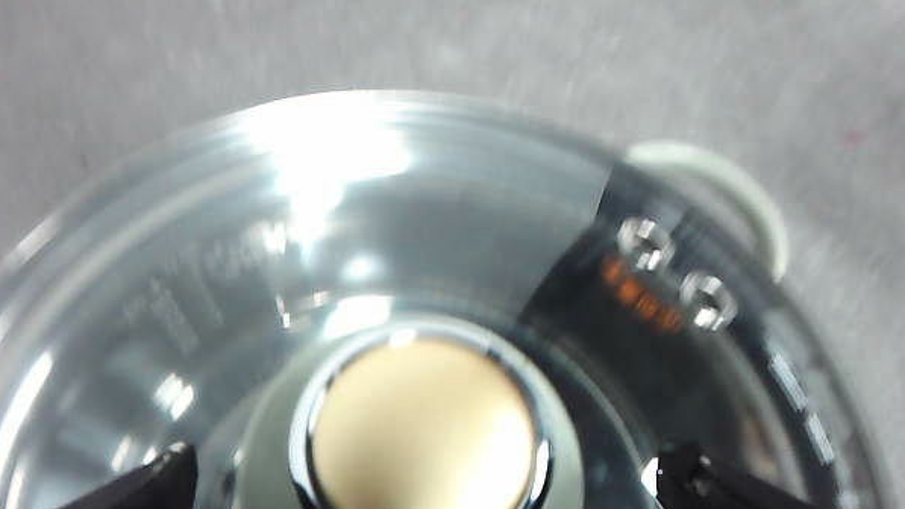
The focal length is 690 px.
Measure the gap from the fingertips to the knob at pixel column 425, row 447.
about 0.016m
